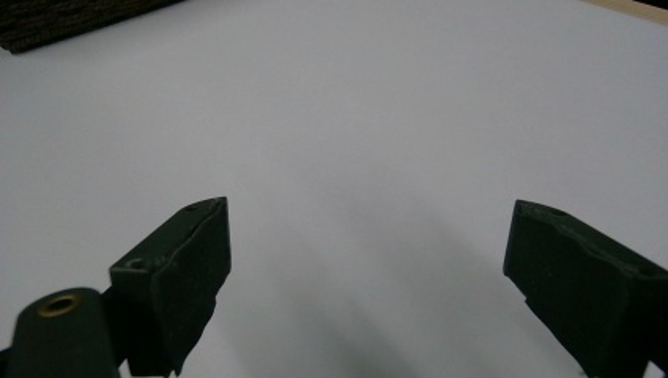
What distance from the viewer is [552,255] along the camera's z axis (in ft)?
0.261

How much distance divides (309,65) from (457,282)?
20.3 cm

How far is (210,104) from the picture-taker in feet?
0.837

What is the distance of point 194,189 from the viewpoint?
20.7 cm

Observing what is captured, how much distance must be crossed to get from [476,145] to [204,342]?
19.1 cm

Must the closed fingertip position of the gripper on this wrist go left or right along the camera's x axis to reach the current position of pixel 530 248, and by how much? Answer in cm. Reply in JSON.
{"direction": "right", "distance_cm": 4.1}

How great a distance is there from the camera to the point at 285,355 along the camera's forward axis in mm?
149

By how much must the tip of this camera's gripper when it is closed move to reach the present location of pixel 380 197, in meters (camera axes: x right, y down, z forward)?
(0.018, -0.001, 0.086)

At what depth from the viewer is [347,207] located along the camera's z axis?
0.641 feet

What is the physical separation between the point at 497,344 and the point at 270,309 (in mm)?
102

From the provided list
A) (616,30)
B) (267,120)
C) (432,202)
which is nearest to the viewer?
(432,202)

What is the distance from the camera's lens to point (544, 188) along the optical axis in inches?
7.81

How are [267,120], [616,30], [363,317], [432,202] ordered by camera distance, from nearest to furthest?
[363,317]
[432,202]
[267,120]
[616,30]

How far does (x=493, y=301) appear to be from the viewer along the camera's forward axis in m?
0.160

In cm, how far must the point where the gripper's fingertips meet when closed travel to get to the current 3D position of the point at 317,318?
7.2

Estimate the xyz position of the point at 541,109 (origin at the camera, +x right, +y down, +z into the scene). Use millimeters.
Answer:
(147, -56, 240)

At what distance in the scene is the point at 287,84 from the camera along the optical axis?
0.268 meters

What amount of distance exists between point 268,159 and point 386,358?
0.437ft

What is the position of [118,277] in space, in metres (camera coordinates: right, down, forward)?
(-0.038, 0.016, 0.060)

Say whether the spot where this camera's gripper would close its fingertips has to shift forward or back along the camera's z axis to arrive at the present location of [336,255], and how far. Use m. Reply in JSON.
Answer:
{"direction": "forward", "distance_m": 0.065}

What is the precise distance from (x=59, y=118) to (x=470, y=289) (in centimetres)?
29.6

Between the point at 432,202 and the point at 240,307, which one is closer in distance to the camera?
the point at 240,307

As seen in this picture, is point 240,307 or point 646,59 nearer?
point 240,307

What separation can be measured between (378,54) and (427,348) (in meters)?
0.231

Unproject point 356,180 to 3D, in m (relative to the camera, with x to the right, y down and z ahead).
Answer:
(0.014, -0.005, 0.207)

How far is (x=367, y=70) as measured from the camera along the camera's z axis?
0.905 feet

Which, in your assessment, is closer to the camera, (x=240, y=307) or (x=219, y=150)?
(x=240, y=307)
